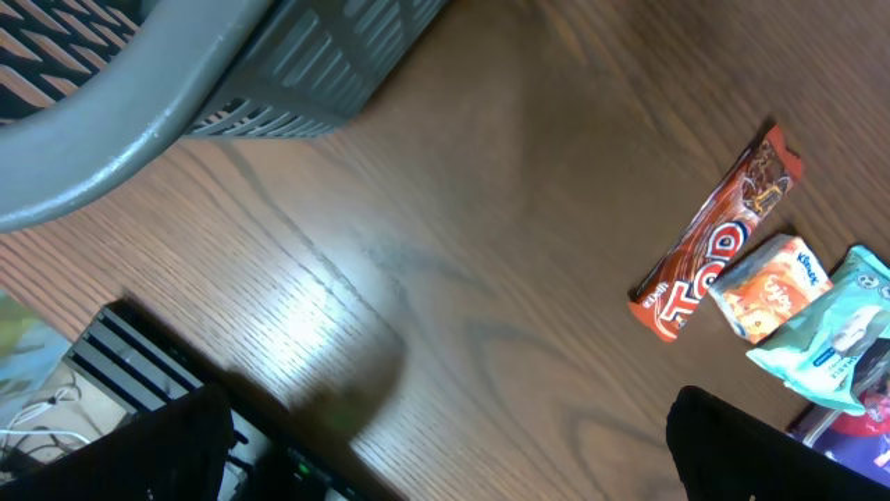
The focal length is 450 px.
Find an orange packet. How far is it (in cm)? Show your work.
Pixel: (779, 284)
Edge pixels: (726, 317), (812, 254)
Size in pixels = √((812 - 726)² + (317 - 254)²) = 107 px
True size ≈ 7.7 cm
Depth = focal length · true size / size in pixels = 450 · 7.7 / 107 = 32.4 cm
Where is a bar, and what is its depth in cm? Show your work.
Pixel: (716, 238)
Edge pixels: (644, 325), (787, 146)
Size in pixels = √((787 - 644)² + (325 - 146)²) = 229 px
True size ≈ 17.5 cm
Depth = focal length · true size / size in pixels = 450 · 17.5 / 229 = 34.4 cm
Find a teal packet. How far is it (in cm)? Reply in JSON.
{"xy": [835, 327], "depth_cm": 33.4}
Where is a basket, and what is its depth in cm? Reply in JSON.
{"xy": [209, 70], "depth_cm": 11.4}
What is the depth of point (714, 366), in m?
0.376
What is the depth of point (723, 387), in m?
0.378
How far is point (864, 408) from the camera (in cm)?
32.8
